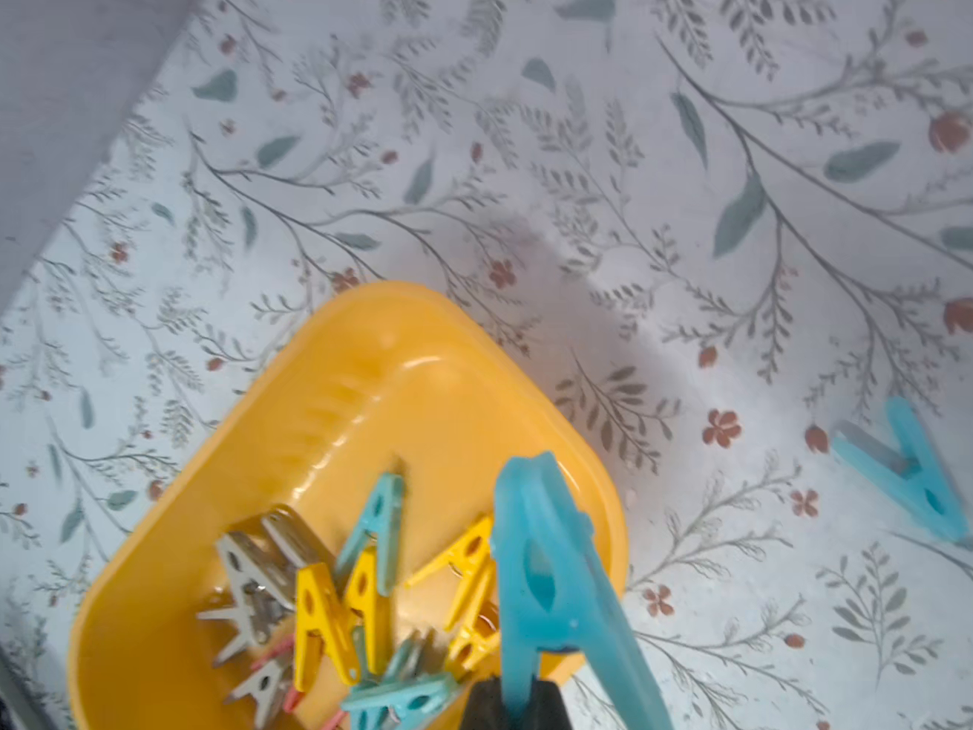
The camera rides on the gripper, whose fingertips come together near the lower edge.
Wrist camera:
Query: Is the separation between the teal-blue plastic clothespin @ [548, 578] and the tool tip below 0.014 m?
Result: no
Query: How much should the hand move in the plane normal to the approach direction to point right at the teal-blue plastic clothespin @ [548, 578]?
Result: right 0.006 m, up 0.026 m
